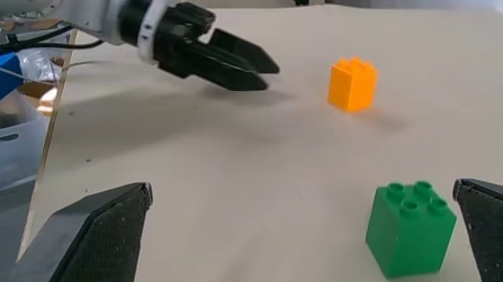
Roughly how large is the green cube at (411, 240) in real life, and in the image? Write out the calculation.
True size ≈ 4.7 cm
Endpoints: (409, 185), (413, 276)
Size in pixels = sqrt((413 - 409)^2 + (276 - 185)^2) = 91 px
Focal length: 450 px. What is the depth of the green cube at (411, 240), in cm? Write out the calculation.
Distance from the camera = focal length * true size / size in pixels = 450 * 4.7 / 91 = 23.2 cm
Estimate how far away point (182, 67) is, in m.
0.387
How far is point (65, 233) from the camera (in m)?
0.070
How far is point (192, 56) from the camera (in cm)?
38.1
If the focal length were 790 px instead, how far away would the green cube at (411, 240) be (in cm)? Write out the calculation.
Distance from the camera = focal length * true size / size in pixels = 790 * 4.7 / 91 = 40.8 cm
